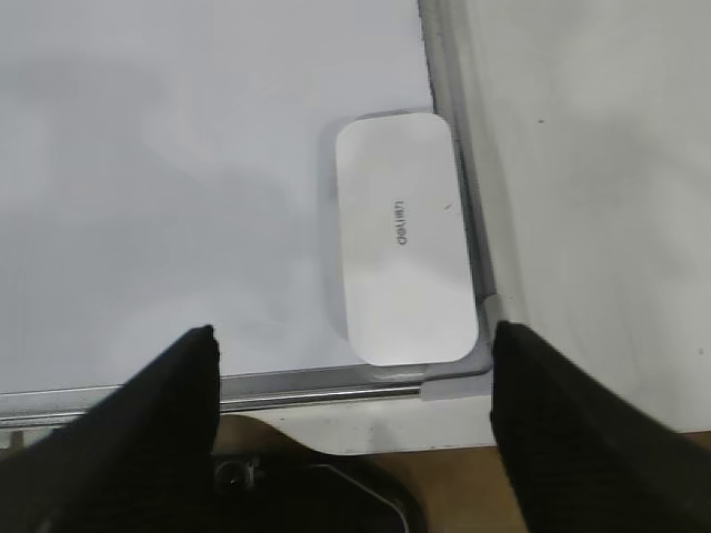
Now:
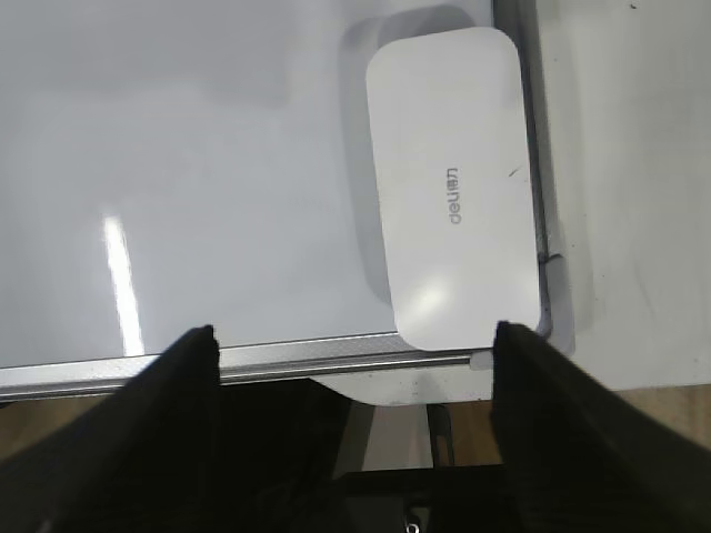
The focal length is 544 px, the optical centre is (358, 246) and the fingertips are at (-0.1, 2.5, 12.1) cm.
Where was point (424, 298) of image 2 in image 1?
[378, 319]
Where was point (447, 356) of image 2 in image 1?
[399, 386]
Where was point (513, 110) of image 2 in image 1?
[445, 158]
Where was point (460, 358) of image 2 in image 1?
[411, 388]
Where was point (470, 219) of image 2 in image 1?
[414, 243]
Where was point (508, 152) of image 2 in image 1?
[442, 191]
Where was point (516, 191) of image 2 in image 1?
[450, 222]
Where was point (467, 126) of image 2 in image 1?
[410, 169]
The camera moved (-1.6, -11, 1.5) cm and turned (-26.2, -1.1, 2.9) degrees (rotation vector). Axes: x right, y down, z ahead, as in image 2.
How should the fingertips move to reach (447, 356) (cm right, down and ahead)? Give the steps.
Same point in image 1: (399, 386)
Lens distortion: small
With the camera's turn undone = (399, 386) rotated by (26.2, 1.1, -2.9) degrees = (410, 130)
Shift in y = 130 - 356 = -226 px
Pixels from centre = 130 - 246 = -116 px
Depth = (focal length * move down - pixels from centre * move ahead) / shift = (544 * (-11) - (-116) * 1.5) / (-226) = (-5984 - (-174)) / (-226) = -5810 / (-226) = 25.7 cm
Right of the camera = (x - centre x) * depth / focal length = (447 - 358) * 25.7 / 544 = 4.2 cm
Down from the camera = (y - centre y) * depth / focal length = (356 - 246) * 25.7 / 544 = 5.2 cm
Offset = (right, down, depth) - fingertips = (4.2, 5.2, 25.7) - (-0.1, 2.5, 12.1) = (4.3, 2.7, 13.6) cm
Between the fingers? no
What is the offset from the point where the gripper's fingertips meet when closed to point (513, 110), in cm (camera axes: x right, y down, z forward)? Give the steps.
Same point in image 1: (445, 158)
Lens distortion: small
With the camera's turn undone = (445, 158) rotated by (26.2, 1.1, -2.9) degrees = (463, -147)
Shift in y = -147 - 110 = -257 px
Pixels from centre = -147 - 246 = -393 px
Depth = (focal length * move down - pixels from centre * move ahead) / shift = (544 * (-11) - (-393) * 1.5) / (-257) = (-5984 - (-589.5)) / (-257) = -5394.5 / (-257) = 21.0 cm
Right of the camera = (x - centre x) * depth / focal length = (513 - 358) * 21.0 / 544 = 6.0 cm
Down from the camera = (y - centre y) * depth / focal length = (110 - 246) * 21.0 / 544 = -5.2 cm
Offset = (right, down, depth) - fingertips = (6.0, -5.2, 21.0) - (-0.1, 2.5, 12.1) = (6.1, -7.7, 8.9) cm
Between the fingers? no
